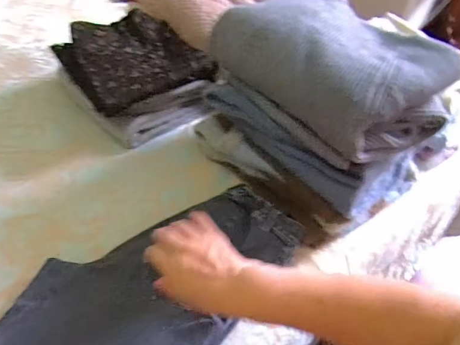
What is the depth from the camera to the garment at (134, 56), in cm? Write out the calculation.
Edge pixels: (51, 46), (216, 71)
Real span across the line of sight ≈ 32.7 cm
Span in the image = √((216 - 51)² + (71 - 46)²) = 167 px
Focal length ≈ 400 px
Distance from the camera = focal length · real span / span in the image = 400 · 32.7 / 167 = 78.3 cm
